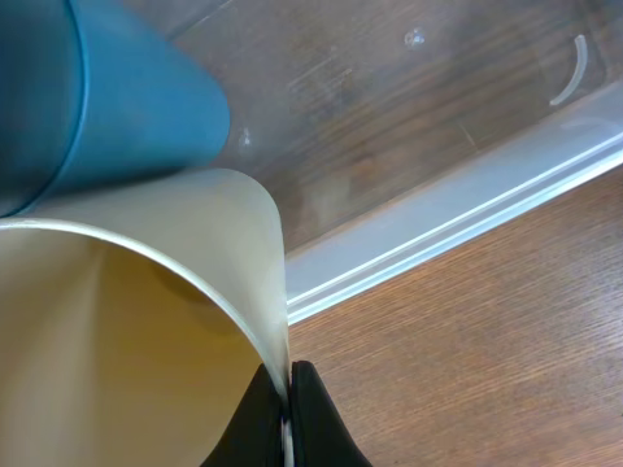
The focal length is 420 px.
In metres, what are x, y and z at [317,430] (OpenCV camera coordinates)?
(0.001, 0.030, 0.063)

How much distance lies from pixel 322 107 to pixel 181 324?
162 millimetres

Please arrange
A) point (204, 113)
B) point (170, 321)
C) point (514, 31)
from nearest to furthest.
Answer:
1. point (170, 321)
2. point (204, 113)
3. point (514, 31)

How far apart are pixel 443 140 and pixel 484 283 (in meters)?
0.09

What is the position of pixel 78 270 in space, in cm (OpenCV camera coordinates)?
(-8.0, 1.3, 14.1)

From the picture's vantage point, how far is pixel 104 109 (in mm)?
117

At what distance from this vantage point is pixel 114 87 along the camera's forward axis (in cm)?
12.1

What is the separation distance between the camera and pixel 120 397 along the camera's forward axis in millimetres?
141

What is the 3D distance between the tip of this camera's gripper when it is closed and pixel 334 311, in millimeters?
197

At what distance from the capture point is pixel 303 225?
0.28m

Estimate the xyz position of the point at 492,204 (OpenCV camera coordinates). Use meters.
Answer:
(0.075, -0.012, 0.178)

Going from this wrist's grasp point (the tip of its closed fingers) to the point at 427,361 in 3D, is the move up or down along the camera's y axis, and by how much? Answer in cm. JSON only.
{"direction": "down", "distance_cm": 5.2}

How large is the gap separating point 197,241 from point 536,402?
0.28m

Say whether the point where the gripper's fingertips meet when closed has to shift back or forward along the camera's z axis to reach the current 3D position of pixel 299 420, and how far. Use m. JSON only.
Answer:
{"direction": "back", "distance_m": 0.028}

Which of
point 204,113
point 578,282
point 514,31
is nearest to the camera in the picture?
point 204,113

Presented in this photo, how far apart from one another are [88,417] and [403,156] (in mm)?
214

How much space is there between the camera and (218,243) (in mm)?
100

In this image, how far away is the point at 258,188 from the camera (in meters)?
0.26

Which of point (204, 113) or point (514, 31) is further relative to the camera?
point (514, 31)

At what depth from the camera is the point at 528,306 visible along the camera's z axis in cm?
27.2

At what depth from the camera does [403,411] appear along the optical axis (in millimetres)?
294

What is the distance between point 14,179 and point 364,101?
0.680ft

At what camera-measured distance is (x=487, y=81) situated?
0.825ft

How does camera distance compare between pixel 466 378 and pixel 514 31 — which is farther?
pixel 466 378

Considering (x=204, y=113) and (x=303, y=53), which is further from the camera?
(x=303, y=53)

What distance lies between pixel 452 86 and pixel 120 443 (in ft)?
0.80

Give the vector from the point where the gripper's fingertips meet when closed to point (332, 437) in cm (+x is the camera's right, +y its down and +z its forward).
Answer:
(0.9, -0.4, -3.3)
